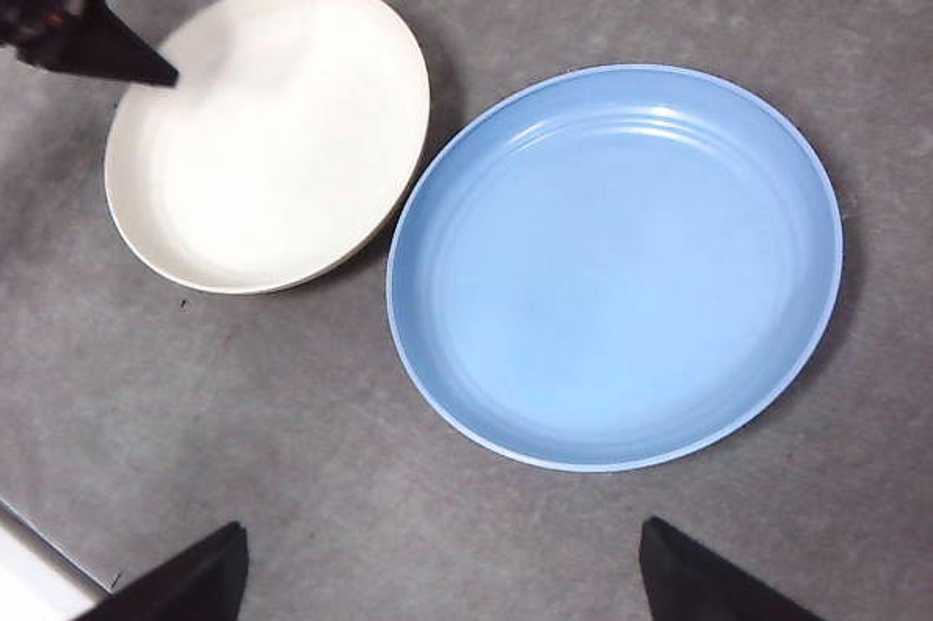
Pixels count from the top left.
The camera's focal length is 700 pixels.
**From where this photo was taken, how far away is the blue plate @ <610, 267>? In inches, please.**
~13.3 inches

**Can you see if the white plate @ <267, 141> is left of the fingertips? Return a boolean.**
True

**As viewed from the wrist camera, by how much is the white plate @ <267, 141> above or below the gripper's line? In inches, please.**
Up 1.9 inches

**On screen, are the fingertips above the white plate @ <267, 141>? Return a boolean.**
False

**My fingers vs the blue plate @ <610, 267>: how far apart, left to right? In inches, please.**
Right 3.1 inches

